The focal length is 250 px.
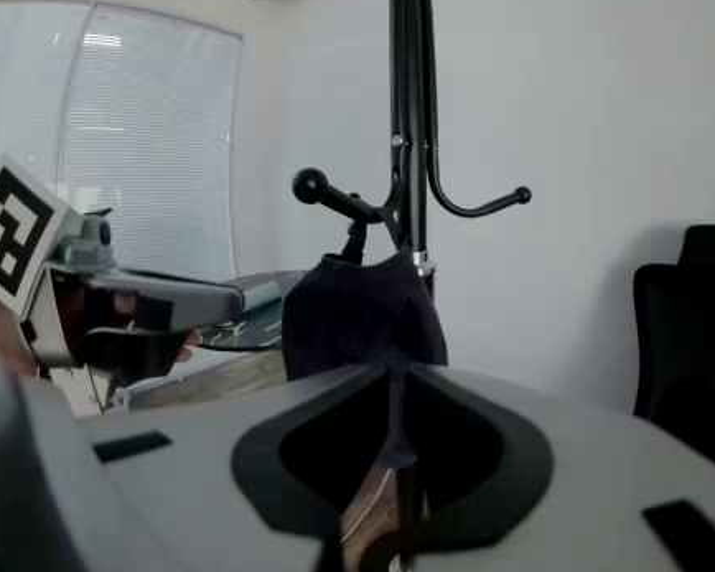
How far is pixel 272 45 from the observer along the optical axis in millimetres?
1335

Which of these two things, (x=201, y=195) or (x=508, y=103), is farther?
(x=201, y=195)

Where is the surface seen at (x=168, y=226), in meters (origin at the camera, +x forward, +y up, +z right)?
(1.368, 0.323, -1.194)

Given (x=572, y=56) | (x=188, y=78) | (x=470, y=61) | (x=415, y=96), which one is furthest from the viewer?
(x=188, y=78)

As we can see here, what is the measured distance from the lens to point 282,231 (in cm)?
156.6

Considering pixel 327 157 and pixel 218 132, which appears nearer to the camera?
pixel 327 157

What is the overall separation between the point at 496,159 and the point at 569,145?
9.24 inches

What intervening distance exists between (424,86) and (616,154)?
715mm

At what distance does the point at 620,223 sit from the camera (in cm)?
46.4

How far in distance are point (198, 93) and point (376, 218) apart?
189.6cm

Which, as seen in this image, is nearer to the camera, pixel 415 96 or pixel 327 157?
pixel 415 96

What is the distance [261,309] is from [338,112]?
1012 mm

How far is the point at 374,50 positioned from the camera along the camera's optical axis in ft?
2.838

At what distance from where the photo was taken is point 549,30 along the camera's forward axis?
387mm

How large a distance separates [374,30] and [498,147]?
91.9cm

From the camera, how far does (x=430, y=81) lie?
19.4 centimetres

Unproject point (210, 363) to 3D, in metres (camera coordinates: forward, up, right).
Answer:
(1.645, -0.558, -1.023)

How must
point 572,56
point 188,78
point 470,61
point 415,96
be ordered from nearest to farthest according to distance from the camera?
point 415,96 → point 572,56 → point 470,61 → point 188,78

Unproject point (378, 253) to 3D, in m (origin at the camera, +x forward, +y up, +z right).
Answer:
(1.108, 0.147, 0.091)

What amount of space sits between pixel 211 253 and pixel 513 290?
5.686 feet

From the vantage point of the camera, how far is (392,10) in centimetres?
16.9

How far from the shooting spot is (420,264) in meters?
0.246

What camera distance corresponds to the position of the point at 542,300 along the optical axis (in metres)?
0.682
